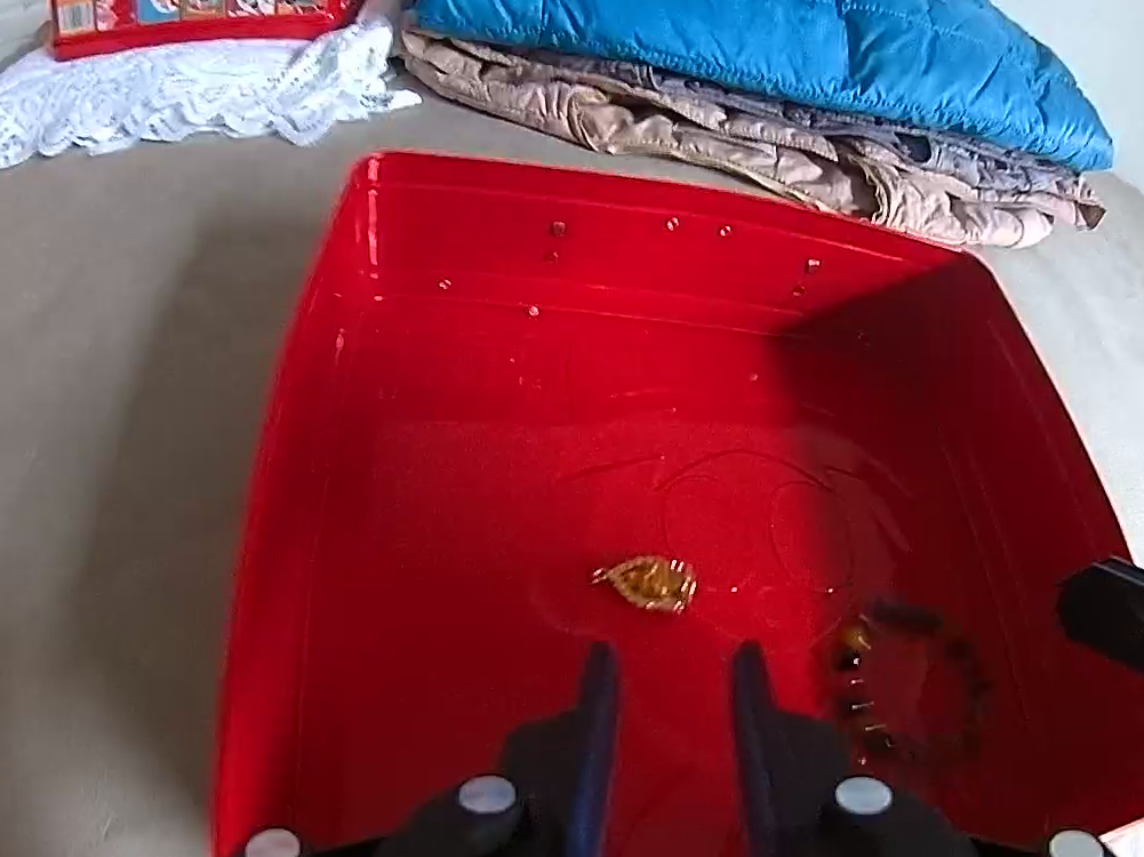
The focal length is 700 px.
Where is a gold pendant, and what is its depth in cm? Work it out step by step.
Location: (654, 583)
Opposite edges: (598, 570), (694, 592)
Apparent span = sqrt((694 - 598)**2 + (592 - 570)**2) = 98 px
Actual span ~ 3.1 cm
Depth = focal length * actual span / apparent span = 700 * 3.1 / 98 = 22.1 cm
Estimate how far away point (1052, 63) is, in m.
0.397
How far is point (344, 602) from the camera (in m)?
0.187
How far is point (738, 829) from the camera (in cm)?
18.6
